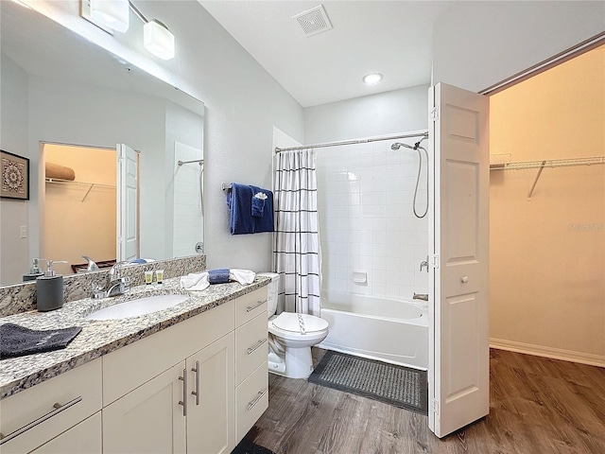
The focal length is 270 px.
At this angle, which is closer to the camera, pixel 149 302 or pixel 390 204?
pixel 149 302

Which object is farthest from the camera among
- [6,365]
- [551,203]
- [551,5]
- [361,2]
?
[551,203]

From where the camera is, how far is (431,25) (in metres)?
1.90

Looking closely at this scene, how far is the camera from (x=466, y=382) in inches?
63.1

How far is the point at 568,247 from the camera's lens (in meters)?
2.35

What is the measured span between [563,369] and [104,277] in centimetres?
338

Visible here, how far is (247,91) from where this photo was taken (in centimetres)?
225

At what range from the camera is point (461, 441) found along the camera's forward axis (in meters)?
1.51

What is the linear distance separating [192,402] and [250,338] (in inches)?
16.8

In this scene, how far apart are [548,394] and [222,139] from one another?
2.99 metres

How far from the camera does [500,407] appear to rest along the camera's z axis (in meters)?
1.78

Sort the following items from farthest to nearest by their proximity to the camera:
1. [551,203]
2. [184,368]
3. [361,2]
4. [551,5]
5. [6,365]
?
[551,203] > [361,2] > [551,5] > [184,368] > [6,365]

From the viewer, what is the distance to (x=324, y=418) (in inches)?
65.9

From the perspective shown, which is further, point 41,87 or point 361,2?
point 361,2

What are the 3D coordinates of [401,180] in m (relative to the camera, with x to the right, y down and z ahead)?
(1.06, -0.50, 2.84)

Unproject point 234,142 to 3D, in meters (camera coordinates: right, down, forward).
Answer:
(-0.54, -0.68, 2.13)

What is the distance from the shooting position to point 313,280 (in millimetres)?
2535

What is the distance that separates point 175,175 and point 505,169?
288cm

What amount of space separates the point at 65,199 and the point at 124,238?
31 centimetres

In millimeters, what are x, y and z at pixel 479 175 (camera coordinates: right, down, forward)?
(1081, -314, 1623)

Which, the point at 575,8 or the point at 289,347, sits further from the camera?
the point at 289,347

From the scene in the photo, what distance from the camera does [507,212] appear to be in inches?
101

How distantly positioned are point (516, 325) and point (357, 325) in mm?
1540
